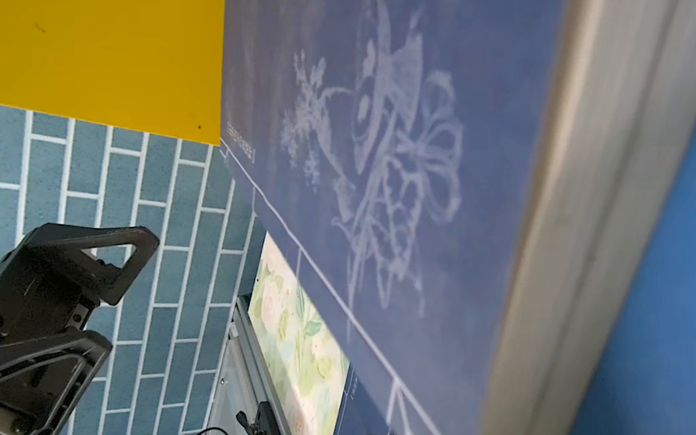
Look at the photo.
**Question:** How far is pixel <602, 376> from where the picture was taken? (Unit: cm)
**Answer:** 6.2 centimetres

**Question:** How far back from the lens is pixel <420, 185>? (Unit: cm)
**Answer:** 6.5 centimetres

**Question:** Find which of pixel <419, 239> and pixel <284, 225> lies farther from the camera.
**Answer:** Pixel <284, 225>

